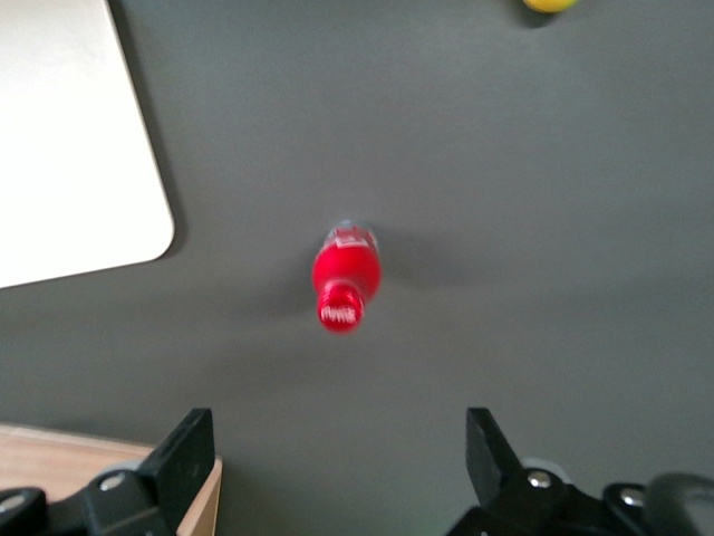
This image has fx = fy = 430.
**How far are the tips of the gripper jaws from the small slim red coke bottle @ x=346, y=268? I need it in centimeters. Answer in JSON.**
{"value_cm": 16.6}

